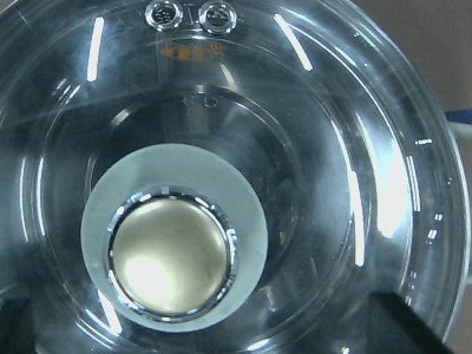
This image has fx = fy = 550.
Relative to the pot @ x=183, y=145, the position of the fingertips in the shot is lower.
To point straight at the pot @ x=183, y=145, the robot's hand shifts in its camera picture up.
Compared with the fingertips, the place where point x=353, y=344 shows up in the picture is lower.
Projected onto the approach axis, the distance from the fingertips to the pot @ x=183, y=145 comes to 2.2 inches.
